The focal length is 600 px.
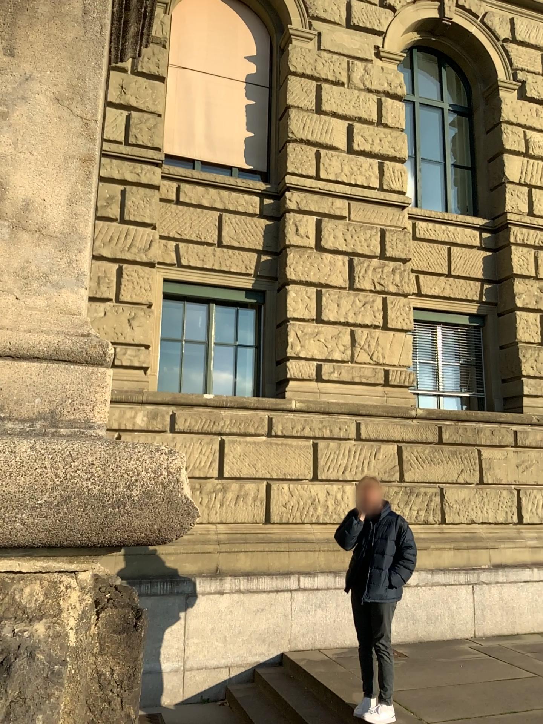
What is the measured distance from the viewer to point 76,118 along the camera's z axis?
3.60ft

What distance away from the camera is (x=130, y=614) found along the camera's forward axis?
0.99m

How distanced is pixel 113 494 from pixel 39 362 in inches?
11.5

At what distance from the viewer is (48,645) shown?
0.85 meters

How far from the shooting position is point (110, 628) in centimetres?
95

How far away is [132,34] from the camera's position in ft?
4.92

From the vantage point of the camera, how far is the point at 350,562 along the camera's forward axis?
4.96 m

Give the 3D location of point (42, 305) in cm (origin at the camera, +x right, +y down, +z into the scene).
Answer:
(-39, -8, 102)

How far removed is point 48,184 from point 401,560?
443 cm

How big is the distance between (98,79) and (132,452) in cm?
73

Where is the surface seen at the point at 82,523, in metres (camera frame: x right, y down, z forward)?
(-0.25, 0.23, 0.81)

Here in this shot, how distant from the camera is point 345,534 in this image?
498 cm

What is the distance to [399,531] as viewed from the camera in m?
4.84

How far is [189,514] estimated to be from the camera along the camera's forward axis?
2.80 feet

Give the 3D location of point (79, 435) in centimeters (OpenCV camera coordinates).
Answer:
(-28, 12, 88)
